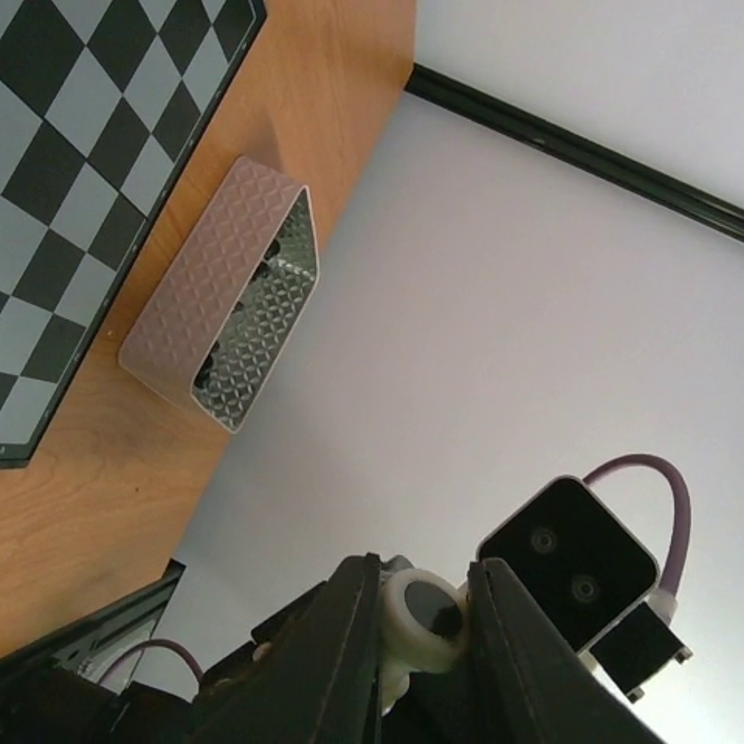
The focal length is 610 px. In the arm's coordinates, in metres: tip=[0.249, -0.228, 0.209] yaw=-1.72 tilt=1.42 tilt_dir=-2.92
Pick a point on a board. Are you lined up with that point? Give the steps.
Board: at (72, 107)
Going straight down, the gripper lands at: (425, 595)
Offset right in the picture ~ 0.069 m, after correcting for the viewing angle (in raw pixels, the point is left of the landing spot)
Offset up in the picture ~ -0.139 m, after correcting for the viewing angle (in raw pixels, the point is above the landing spot)
Picture right, in the arm's axes = (cos(yaw), sin(yaw)) = (cos(-1.72), sin(-1.72)) = (-0.149, -0.989)
Picture up, in the arm's axes = (-sin(yaw), cos(yaw)) = (0.989, -0.149)
Move = offset right * picture right + offset up * picture up = 0.069 * (-0.149, -0.989) + (-0.139) * (0.989, -0.149) = (-0.148, -0.048) m
New position = tip + move = (0.249, -0.228) + (-0.148, -0.048) = (0.101, -0.276) m
Distance to move = sqrt((-0.148)**2 + (-0.048)**2) = 0.156 m
Lined up (within 0.02 m)? 0.156 >= 0.02, so no
